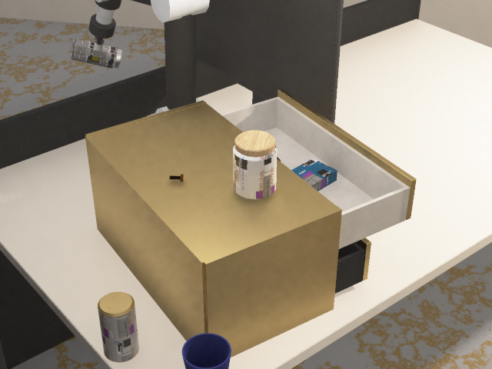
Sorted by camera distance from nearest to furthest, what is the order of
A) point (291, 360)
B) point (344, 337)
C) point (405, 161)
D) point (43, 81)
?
point (291, 360), point (405, 161), point (344, 337), point (43, 81)

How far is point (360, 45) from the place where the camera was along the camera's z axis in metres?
2.63

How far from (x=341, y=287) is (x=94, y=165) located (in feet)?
1.88

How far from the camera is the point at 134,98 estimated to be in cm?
217.0

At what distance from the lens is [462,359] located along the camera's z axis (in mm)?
2352

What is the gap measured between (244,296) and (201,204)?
0.19 meters

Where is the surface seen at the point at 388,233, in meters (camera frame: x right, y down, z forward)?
(0.323, 0.111, 1.773)

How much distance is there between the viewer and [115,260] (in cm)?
169.3

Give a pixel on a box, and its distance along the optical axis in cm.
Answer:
(316, 174), 168.4 cm

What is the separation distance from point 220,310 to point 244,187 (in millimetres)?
229

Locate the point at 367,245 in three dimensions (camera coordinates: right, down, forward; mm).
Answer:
(243, 122, 1562)

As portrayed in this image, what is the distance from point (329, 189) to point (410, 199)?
0.19m

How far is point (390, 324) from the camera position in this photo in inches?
97.41

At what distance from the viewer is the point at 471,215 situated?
1.83 m

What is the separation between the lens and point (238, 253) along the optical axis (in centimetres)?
133.1

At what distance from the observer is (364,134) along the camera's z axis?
2.14 meters

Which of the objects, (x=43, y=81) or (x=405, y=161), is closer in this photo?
(x=405, y=161)

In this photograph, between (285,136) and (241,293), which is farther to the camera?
(285,136)
